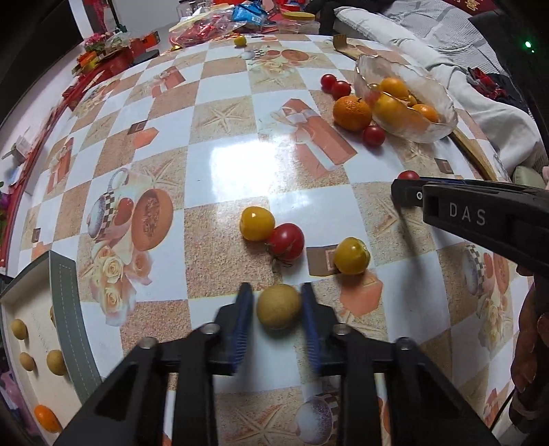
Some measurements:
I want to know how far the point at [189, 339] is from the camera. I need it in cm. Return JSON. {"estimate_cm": 7.0}
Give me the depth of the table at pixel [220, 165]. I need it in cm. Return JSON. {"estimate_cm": 16.2}
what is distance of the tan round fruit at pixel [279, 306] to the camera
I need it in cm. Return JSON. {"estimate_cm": 10.7}
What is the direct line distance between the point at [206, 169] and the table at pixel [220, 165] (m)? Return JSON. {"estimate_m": 0.012}
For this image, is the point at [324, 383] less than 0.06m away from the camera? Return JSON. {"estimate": false}
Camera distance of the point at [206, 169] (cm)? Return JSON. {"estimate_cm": 16.1}
